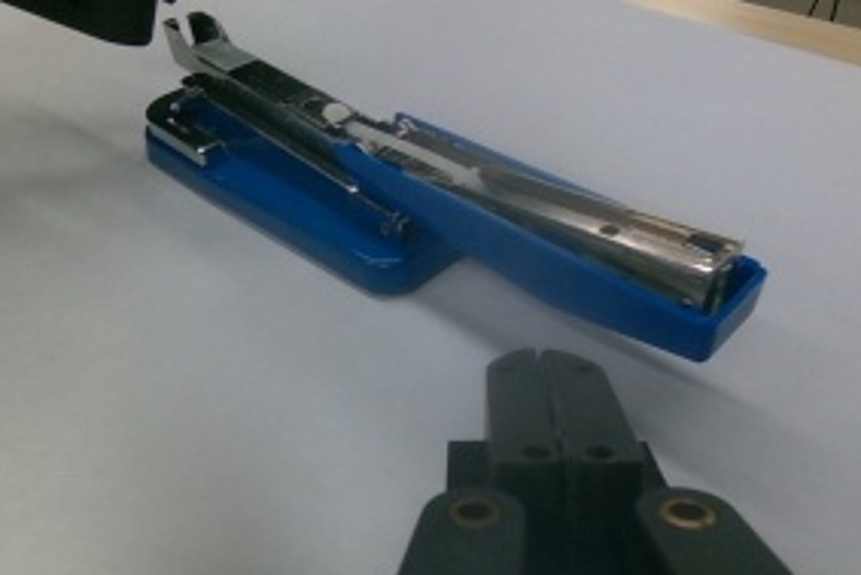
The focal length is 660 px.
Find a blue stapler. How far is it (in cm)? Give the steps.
Location: (384, 196)
Opposite edges: (405, 291), (470, 140)
Span in pixels = √((470 − 405)² + (291 − 140)²) = 164 px
Physical span ≈ 4.4 cm
Depth = focal length × physical span / span in pixels = 660 × 4.4 / 164 = 17.7 cm
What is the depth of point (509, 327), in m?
0.174
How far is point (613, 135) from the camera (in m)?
0.240
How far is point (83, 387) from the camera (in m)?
0.163
